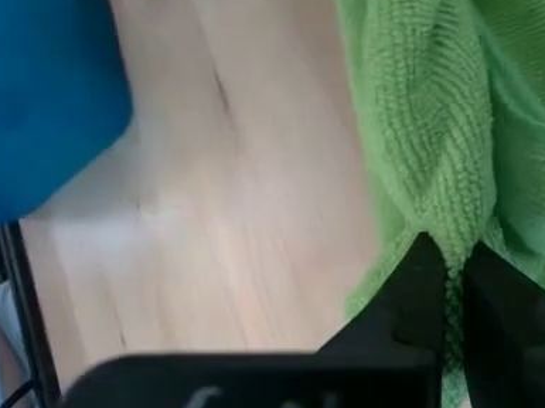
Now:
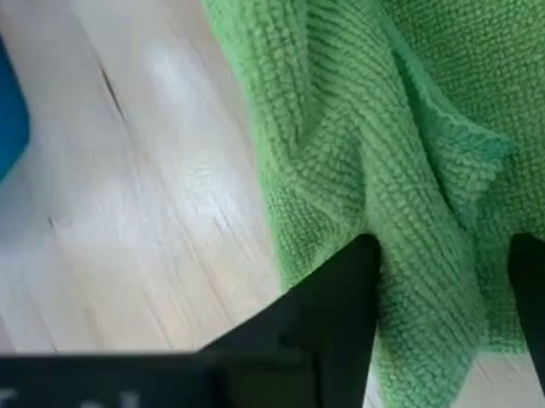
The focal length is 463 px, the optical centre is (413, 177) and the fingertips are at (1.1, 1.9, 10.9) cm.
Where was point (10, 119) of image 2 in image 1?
[116, 110]
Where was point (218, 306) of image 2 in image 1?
[300, 304]
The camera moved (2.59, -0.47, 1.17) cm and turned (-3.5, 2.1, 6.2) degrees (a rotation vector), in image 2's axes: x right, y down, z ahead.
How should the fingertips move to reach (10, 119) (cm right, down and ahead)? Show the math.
In image 1: (116, 110)
Lens distortion: small
With the camera's turn undone = (116, 110) rotated by (3.5, -2.1, -6.2) degrees = (81, 114)
Shift in x = 81 - 10 = 71 px
Pixels from centre = 81 - 413 = -332 px
Depth = (focal length * move right - pixels from centre * move ahead) / shift = (463 * 2.59 - (-332) * 1.17) / 71 = (1199.17 - (-388.44)) / 71 = 1587.61 / 71 = 22.4 cm
Right of the camera: about -19.8 cm
Down from the camera: about -2.8 cm
Offset = (right, down, depth) - fingertips = (-19.8, -2.8, 22.4) - (1.1, 1.9, 10.9) = (-20.9, -4.7, 11.5) cm
Between the fingers? no
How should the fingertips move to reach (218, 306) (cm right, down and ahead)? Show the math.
In image 1: (300, 304)
Lens distortion: small
With the camera's turn undone = (300, 304) rotated by (3.5, -2.1, -6.2) degrees = (297, 287)
Shift in x = 297 - 218 = 79 px
Pixels from centre = 297 - 413 = -116 px
Depth = (focal length * move right - pixels from centre * move ahead) / shift = (463 * 2.59 - (-116) * 1.17) / 79 = (1199.17 - (-135.72)) / 79 = 1334.89 / 79 = 16.9 cm
Right of the camera = (x - centre x) * depth / focal length = (218 - 413) * 16.9 / 463 = -7.1 cm
Down from the camera = (y - centre y) * depth / focal length = (306 - 177) * 16.9 / 463 = 4.7 cm
Offset = (right, down, depth) - fingertips = (-7.1, 4.7, 16.9) - (1.1, 1.9, 10.9) = (-8.2, 2.8, 6.0) cm
Between the fingers? no
